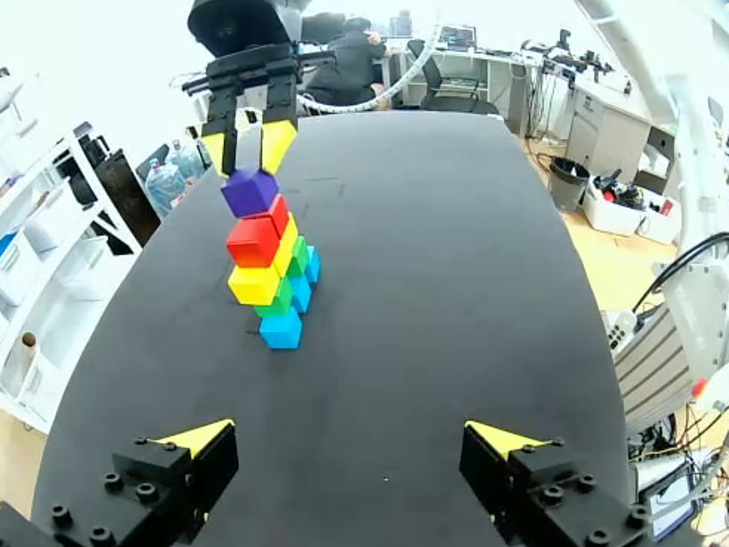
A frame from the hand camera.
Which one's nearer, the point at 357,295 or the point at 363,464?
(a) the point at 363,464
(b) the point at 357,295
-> a
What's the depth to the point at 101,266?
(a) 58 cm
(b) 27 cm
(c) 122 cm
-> c
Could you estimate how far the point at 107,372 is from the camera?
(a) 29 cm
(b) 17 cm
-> a
